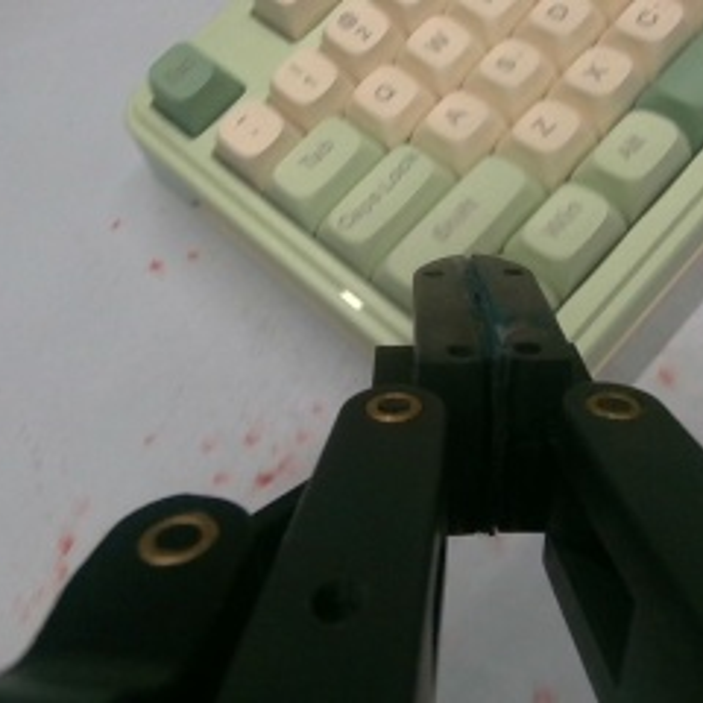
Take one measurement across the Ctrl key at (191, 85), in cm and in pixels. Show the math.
Physical size: about 1.8 cm
Endpoints: (164, 114), (213, 64)
Size in the image = sqrt((213 - 164)^2 + (114 - 64)^2) = 70 px
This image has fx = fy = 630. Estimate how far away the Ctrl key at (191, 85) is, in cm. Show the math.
Distance = focal length * physical size / size in the image = 630 * 1.8 / 70 = 16.2 cm
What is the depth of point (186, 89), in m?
0.159
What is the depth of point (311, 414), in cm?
16.1
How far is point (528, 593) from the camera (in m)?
0.137
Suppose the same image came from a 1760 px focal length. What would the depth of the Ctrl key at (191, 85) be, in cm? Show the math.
Distance = focal length * physical size / size in the image = 1760 * 1.8 / 70 = 45.3 cm
